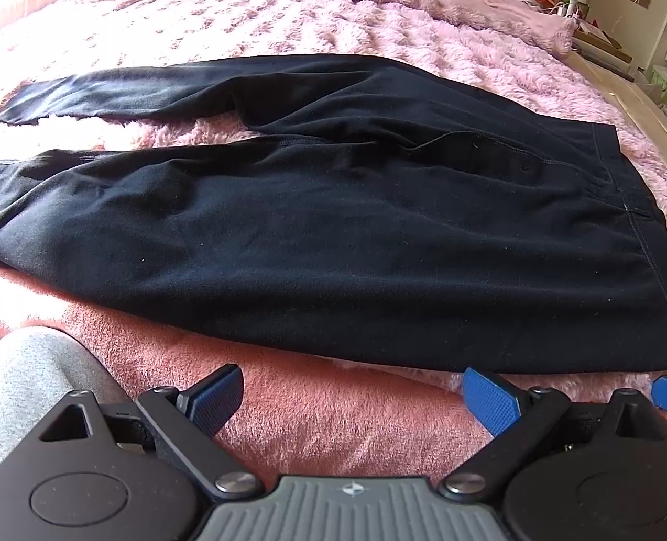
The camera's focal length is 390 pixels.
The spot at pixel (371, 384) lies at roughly 25.8 cm from the camera.
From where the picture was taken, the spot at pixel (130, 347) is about 26.5 cm away.
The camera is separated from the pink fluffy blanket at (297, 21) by 64.5 cm.
